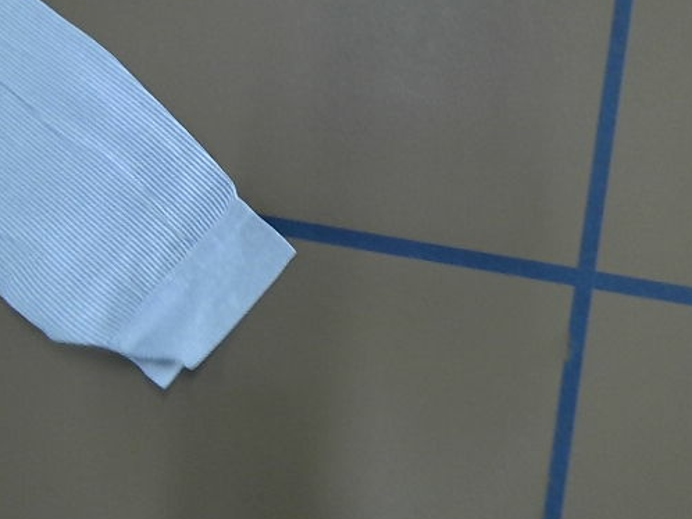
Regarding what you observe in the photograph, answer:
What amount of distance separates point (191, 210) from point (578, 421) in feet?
0.78

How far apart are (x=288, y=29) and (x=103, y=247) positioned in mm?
158

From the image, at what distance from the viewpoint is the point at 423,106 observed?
1.167 feet

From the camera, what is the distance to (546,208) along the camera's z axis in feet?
1.15

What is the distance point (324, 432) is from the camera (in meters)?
0.35

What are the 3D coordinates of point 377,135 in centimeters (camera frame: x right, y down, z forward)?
(1.7, -6.9, 35.5)

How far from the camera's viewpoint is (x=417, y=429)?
1.134ft

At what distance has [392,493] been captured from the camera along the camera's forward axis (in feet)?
1.13

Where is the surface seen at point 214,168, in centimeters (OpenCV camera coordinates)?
(-7.2, -5.0, 35.4)

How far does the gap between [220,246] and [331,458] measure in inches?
5.08

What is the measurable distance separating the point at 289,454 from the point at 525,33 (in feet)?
0.87

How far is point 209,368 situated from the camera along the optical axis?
0.35m

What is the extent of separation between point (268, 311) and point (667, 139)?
0.788 feet

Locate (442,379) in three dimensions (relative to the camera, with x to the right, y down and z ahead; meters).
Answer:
(0.052, 0.065, 0.347)

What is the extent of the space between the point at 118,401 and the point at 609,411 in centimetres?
26.4

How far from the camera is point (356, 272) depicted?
35.1 cm

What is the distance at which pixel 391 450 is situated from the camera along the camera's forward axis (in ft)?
1.13

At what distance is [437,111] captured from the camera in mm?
355
